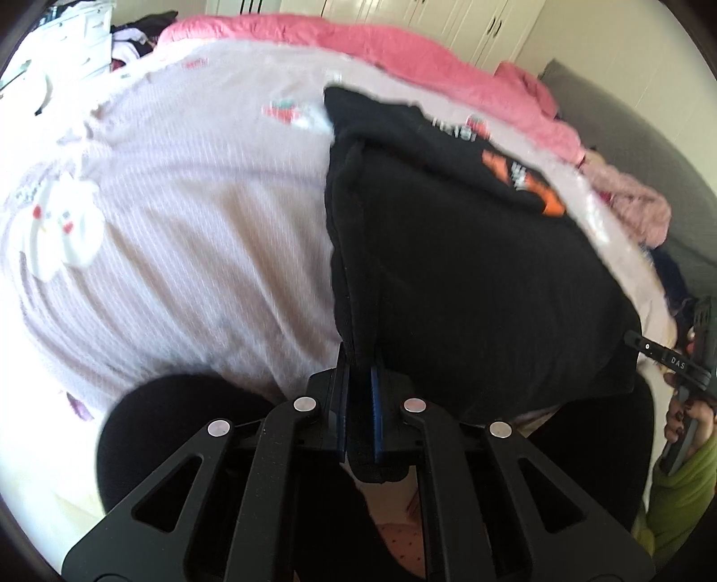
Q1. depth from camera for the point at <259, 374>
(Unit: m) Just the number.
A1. 0.144

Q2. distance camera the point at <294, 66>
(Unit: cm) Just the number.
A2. 37.1

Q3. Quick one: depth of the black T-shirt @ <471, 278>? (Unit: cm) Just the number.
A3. 18.8

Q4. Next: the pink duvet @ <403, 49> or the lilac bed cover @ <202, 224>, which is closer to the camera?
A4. lilac bed cover

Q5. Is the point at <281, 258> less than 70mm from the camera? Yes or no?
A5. No.

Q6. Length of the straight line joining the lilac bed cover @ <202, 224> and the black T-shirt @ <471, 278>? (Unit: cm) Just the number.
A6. 18.2

